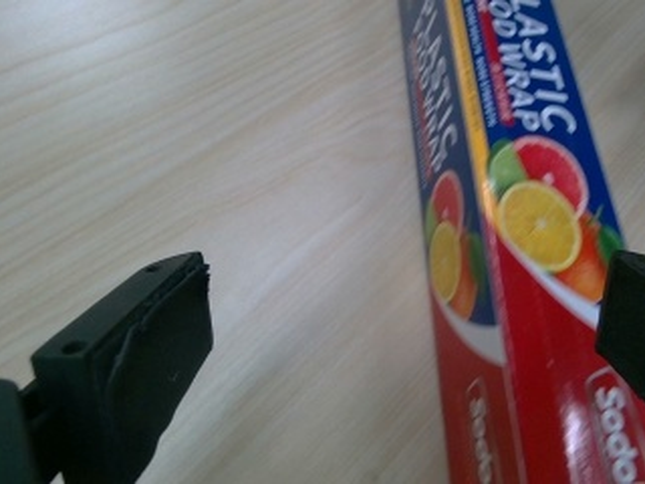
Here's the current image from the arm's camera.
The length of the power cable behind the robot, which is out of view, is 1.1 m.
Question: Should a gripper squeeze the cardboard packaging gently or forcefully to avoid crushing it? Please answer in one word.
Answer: Gently

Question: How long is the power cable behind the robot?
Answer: It is 1.1 m long.

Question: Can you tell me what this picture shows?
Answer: A long, colourful box of plastic food wrap lies on a light wooden surface, with dark gripper fingers at the left and right edges.

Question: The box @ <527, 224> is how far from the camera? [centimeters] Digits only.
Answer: 13.0

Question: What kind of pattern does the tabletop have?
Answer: It has a pale wood-grain pattern with soft streaks running across it.

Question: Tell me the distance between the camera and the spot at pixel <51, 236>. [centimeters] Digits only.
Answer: 17.0

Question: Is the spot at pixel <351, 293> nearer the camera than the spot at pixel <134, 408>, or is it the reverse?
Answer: spot at pixel <134, 408>

